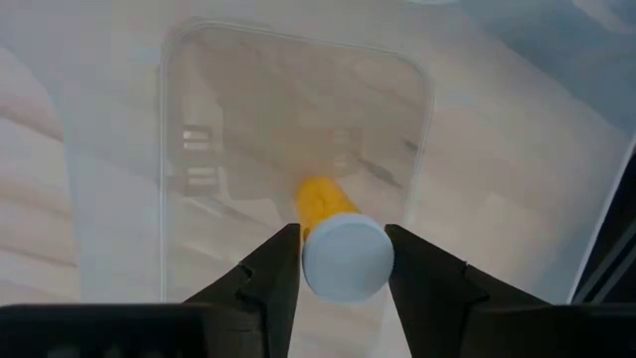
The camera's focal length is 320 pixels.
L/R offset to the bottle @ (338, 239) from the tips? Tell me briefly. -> 0.004 m left, approximately.
